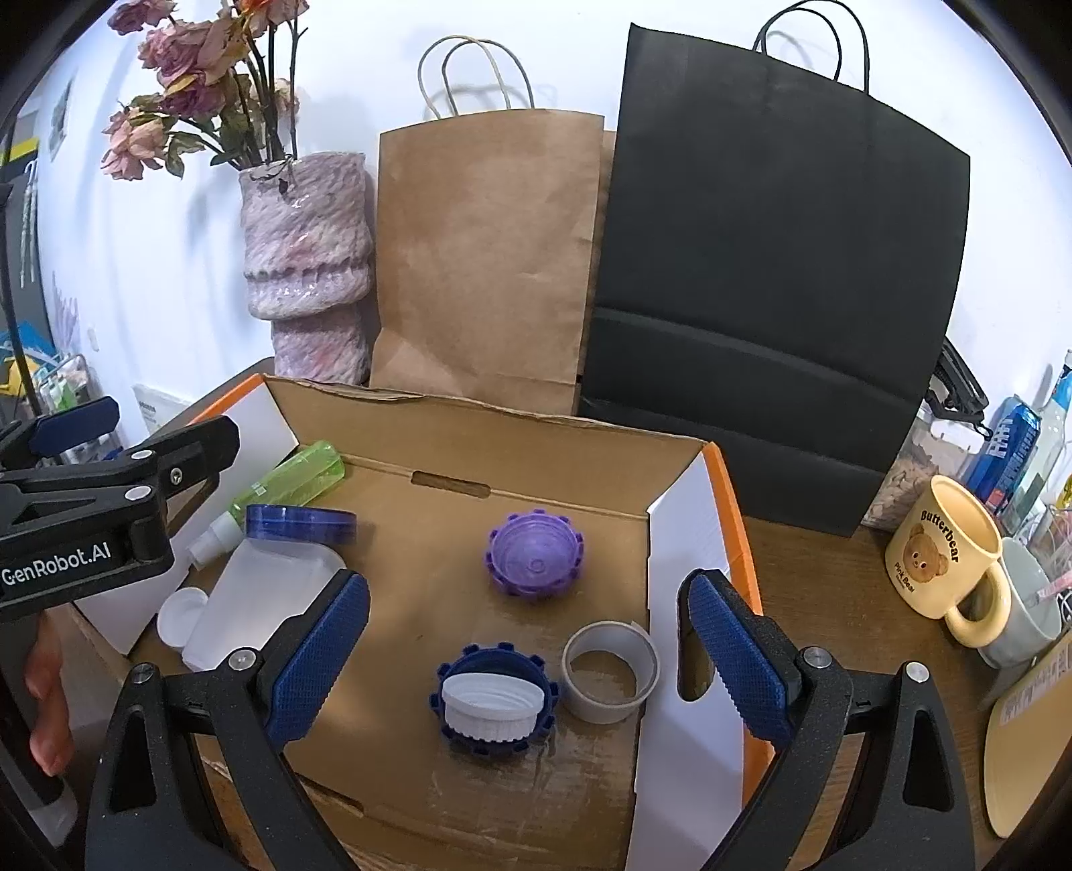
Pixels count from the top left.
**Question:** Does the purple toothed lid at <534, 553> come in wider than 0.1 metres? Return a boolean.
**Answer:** False

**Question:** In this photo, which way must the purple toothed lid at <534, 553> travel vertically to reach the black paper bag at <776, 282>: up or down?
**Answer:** up

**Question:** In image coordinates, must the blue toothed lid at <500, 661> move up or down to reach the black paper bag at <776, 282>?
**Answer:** up

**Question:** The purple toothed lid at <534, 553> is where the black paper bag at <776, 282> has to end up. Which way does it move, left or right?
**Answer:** left

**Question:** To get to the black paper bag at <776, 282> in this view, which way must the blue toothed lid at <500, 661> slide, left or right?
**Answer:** right

